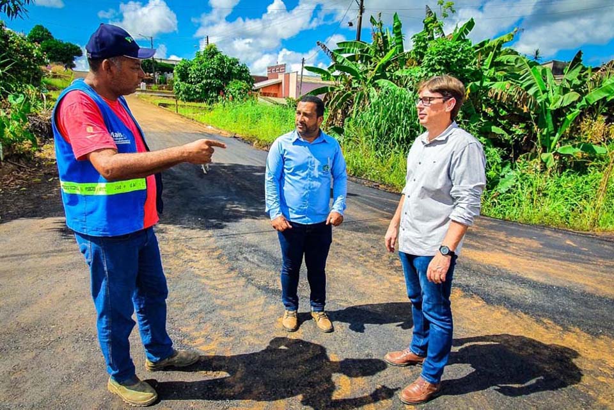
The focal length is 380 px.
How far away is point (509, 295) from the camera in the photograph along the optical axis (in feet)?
12.3

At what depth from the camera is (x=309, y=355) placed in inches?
107

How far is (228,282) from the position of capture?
381 centimetres

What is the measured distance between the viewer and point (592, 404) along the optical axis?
2.29 metres

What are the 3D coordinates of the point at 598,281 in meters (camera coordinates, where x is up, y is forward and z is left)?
(-0.82, 4.14, -3.14)

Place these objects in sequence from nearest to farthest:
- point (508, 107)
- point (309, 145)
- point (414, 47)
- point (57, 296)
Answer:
point (309, 145), point (57, 296), point (508, 107), point (414, 47)

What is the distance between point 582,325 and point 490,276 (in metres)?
1.01

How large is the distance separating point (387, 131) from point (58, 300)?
803cm

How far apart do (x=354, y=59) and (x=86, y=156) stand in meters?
11.2

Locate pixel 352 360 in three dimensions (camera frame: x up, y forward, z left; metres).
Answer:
(-1.09, 2.68, -0.32)

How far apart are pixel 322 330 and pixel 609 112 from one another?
9.28 m

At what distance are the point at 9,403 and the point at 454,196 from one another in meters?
2.76

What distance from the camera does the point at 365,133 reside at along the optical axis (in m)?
9.98

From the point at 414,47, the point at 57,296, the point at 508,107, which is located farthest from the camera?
the point at 414,47

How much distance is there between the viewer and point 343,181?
3070 millimetres

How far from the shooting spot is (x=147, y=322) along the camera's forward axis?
2.41 m

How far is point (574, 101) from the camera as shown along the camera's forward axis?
7.76 metres

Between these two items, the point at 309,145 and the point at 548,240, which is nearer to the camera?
the point at 309,145

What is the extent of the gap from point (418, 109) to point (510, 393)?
6.04ft

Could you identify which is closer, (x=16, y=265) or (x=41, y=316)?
(x=41, y=316)

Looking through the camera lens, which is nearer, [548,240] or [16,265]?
[16,265]

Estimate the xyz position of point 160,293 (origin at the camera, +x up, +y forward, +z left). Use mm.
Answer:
(-552, 2404, 917)

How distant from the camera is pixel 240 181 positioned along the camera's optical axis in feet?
26.7
